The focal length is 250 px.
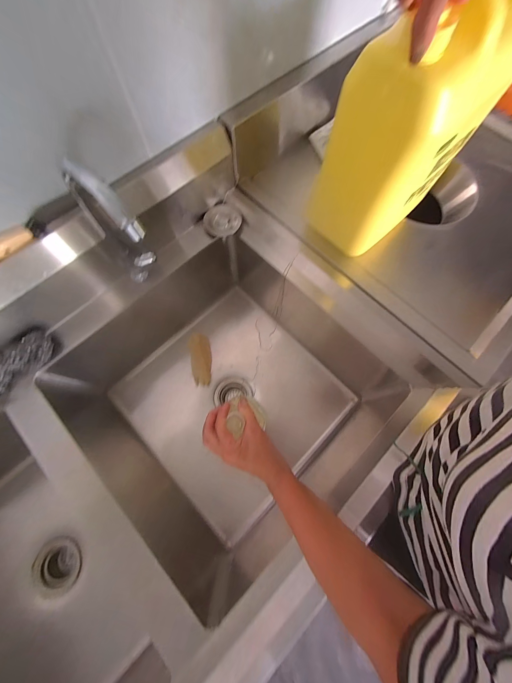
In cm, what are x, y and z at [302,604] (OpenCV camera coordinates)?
(6.9, 39.2, 37.0)

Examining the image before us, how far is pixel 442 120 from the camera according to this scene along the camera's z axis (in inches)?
12.10

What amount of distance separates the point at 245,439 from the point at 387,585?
23.1 cm

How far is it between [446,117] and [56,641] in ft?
4.025

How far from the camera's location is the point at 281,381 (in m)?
0.742

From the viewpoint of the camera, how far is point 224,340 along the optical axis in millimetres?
774

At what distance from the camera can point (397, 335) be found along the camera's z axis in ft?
1.613

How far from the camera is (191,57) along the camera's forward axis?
0.393m

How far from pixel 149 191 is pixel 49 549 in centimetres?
88.4

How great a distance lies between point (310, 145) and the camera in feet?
2.122

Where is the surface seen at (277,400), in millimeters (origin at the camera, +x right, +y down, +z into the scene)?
(63, 174, 737)

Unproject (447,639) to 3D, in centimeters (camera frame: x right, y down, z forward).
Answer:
(14.8, 23.1, 19.2)

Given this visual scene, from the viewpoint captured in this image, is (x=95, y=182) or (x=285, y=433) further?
(x=285, y=433)

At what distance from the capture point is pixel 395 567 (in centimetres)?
44.6

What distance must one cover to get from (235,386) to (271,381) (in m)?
0.111

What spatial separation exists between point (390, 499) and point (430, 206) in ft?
2.436

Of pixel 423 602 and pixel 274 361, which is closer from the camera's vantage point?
pixel 423 602

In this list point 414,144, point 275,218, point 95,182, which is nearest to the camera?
point 95,182

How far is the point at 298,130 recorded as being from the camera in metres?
0.634

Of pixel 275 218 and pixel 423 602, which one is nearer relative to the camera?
pixel 423 602

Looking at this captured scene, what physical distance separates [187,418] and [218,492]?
0.209 meters

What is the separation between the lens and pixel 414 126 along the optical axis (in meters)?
0.309

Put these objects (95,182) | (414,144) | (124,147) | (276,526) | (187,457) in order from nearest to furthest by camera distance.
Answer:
(95,182)
(414,144)
(124,147)
(276,526)
(187,457)
